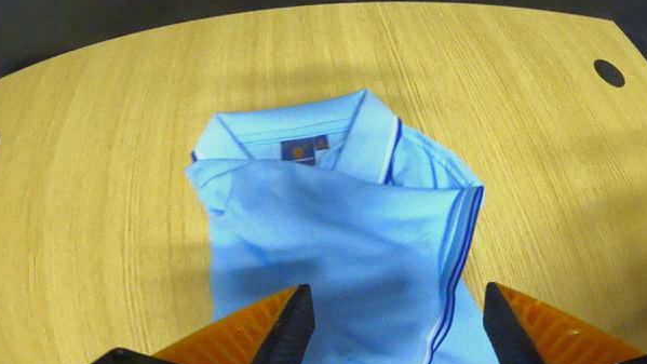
Judging by eye, the light blue polo shirt at (346, 240) is 9.7 inches from the camera.
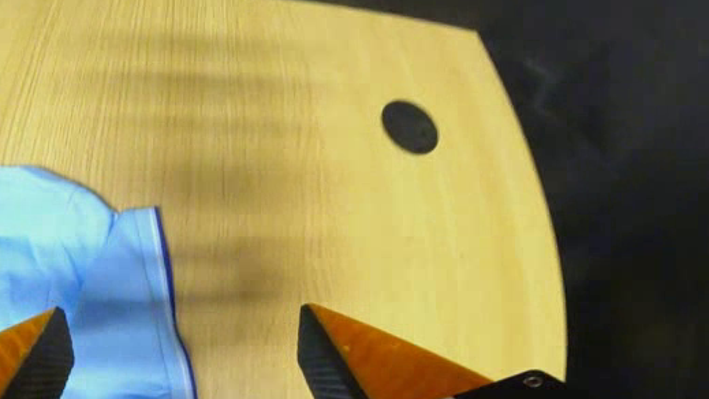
Judging by eye, the surface at (391, 254) is 12.3 inches from the camera.
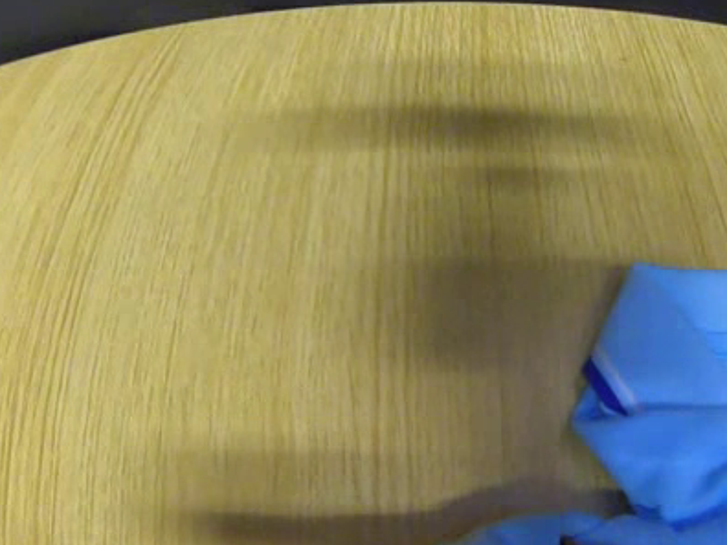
Judging by eye, the surface at (492, 120) is 10.0 inches from the camera.
